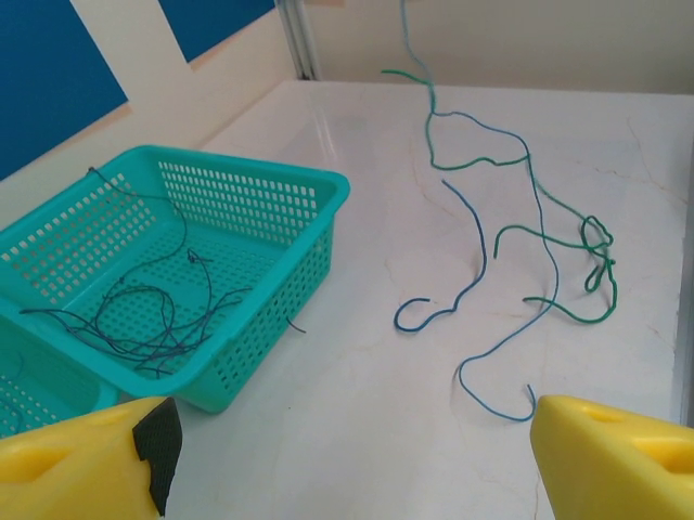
Q: Point to any basket wall, then give the depth in cm.
A: 271,336, 39 cm
